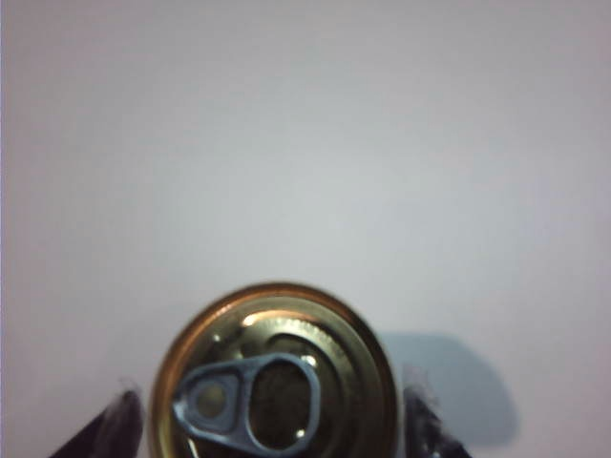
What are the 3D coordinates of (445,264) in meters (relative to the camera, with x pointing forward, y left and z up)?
(0.147, -0.045, -0.013)

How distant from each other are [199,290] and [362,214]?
0.064 meters

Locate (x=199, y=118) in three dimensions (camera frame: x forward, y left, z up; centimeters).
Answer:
(18.8, 4.8, 4.7)

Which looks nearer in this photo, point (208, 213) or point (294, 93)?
point (208, 213)

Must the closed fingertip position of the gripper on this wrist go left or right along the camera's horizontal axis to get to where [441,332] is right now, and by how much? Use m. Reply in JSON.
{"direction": "right", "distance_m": 0.050}

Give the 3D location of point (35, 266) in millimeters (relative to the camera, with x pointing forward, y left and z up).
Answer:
(163, 103, -15)

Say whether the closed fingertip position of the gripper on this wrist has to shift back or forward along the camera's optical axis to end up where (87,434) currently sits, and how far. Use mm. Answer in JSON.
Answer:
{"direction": "back", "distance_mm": 17}

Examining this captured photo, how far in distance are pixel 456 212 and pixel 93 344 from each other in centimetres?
13.3

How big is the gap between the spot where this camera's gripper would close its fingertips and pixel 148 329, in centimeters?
6.9

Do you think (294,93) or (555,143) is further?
(294,93)

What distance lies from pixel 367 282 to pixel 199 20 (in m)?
0.158

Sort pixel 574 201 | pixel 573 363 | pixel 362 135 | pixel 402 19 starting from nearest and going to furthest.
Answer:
pixel 573 363 → pixel 574 201 → pixel 362 135 → pixel 402 19

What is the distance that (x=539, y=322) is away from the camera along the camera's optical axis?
0.135m

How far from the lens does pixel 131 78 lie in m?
0.203

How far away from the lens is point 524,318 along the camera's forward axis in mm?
136

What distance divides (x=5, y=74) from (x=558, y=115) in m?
0.253

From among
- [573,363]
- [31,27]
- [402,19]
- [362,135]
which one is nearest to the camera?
[573,363]

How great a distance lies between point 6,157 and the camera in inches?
7.42

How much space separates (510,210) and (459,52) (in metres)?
0.078

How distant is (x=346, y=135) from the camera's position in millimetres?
175

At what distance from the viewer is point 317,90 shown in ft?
0.616

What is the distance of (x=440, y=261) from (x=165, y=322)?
96 millimetres

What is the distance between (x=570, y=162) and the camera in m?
0.159

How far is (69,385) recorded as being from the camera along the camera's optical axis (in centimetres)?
14.2

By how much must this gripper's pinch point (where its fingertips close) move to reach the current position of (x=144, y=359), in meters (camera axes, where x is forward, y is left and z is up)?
(0.047, 0.046, -0.006)

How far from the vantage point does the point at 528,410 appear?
0.409 feet

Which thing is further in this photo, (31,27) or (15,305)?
(31,27)
